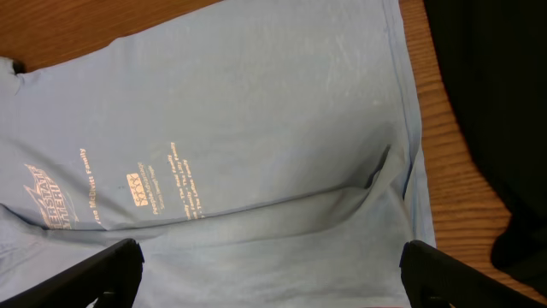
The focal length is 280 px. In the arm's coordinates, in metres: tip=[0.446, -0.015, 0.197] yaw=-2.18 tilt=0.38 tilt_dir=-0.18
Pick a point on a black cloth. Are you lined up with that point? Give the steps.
Black cloth: at (489, 32)
Going straight down, the gripper lands at: (303, 170)
Error right in the image ≈ 0.166 m
Error up in the image ≈ 0.131 m
Image right, in the arm's axes = (cos(yaw), sin(yaw)) = (cos(-2.18), sin(-2.18)) = (-0.572, -0.820)
Image up, in the arm's axes = (-sin(yaw), cos(yaw)) = (0.820, -0.572)
Move = error right × image right + error up × image up = 0.166 × (-0.572, -0.820) + 0.131 × (0.820, -0.572) = (0.012, -0.211) m
New position = tip + move = (0.446, -0.015) + (0.012, -0.211) = (0.458, -0.226) m
Distance to move = √(0.012² + (-0.211)²) = 0.211 m
Lined up (within 0.02 m)? 0.211 ≥ 0.02, so no
